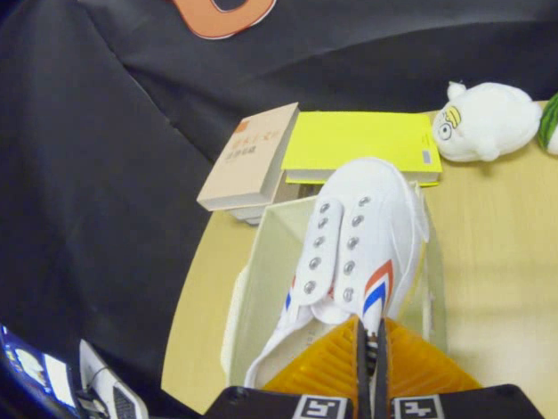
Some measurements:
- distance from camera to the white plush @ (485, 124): 333 millimetres.
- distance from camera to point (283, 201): 488 millimetres.
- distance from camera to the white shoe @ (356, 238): 153 millimetres.
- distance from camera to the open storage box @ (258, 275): 318 millimetres.
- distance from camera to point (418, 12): 415 millimetres.
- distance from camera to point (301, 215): 355 millimetres.
